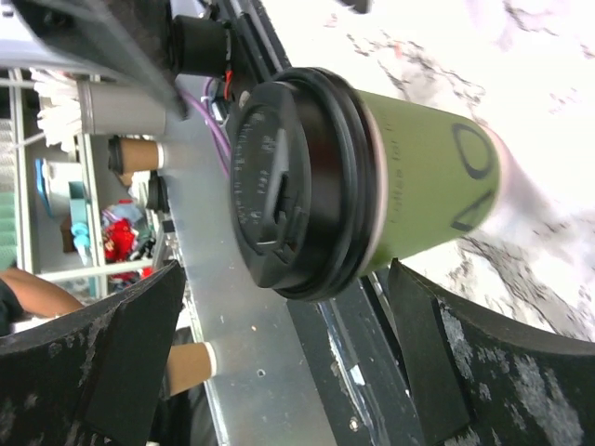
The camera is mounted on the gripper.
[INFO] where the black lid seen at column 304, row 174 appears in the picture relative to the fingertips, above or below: above
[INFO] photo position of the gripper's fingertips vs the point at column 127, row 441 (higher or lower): higher
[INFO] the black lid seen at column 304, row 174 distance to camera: 11.1 cm
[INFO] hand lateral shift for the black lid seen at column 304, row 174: 0.7 cm right
